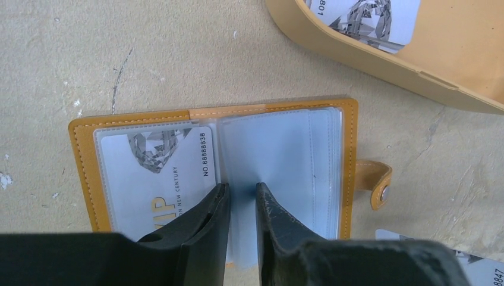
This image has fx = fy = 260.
Q: Suppose two copies of the card holder at <330, 224> slid sideways at the same speed in opposite directions. Which way, left or right, is the one that exits the photo first going?
Options: right | left
A: right
Q: Suppose the card holder at <330, 224> gets nudged to the right in the picture; would it end up more centred?
Options: no | yes
A: no
